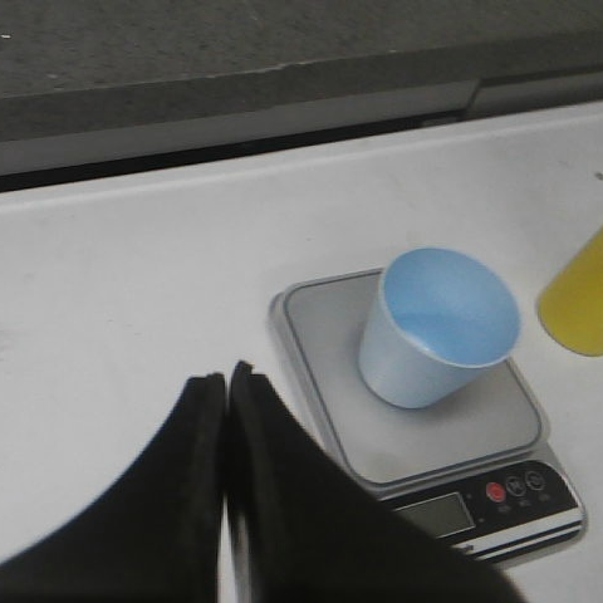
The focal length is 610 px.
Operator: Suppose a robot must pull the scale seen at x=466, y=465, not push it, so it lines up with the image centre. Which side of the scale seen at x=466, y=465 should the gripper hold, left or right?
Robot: left
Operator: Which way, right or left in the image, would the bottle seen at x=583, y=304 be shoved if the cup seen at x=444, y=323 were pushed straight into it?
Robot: right
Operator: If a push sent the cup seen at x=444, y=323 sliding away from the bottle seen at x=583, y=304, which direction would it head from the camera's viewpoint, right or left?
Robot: left
